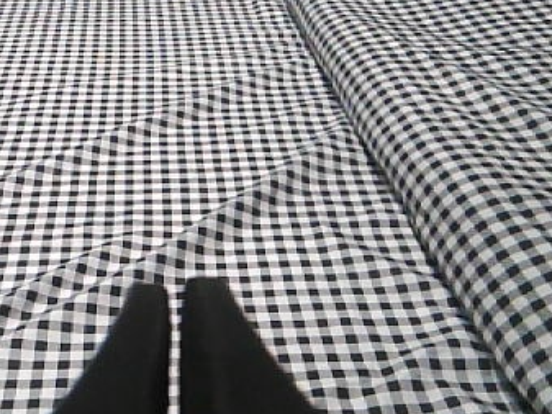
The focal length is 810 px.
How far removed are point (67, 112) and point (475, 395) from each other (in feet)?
1.976

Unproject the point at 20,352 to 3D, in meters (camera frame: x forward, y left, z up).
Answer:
(0.676, 0.216, -0.124)

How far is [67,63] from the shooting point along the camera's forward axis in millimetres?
1129

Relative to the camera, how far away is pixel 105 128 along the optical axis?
3.219ft

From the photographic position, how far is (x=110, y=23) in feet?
4.087

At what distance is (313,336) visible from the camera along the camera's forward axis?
72.1cm

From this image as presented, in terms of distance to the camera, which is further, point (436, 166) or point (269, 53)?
point (269, 53)

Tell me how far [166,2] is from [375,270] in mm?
733

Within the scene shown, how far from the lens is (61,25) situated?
1.241 meters

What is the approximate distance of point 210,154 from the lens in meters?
0.943

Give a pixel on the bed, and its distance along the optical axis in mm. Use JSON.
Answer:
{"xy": [0, 89], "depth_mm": 1056}

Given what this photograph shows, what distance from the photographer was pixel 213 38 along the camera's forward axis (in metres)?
1.212

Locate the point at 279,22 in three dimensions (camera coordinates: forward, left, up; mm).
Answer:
(1263, -6, 292)

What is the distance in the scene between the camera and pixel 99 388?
0.085 metres

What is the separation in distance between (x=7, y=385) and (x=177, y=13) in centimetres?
79.5

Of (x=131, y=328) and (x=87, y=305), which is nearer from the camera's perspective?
(x=131, y=328)

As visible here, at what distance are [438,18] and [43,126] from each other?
554 millimetres

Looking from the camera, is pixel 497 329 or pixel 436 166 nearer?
pixel 497 329
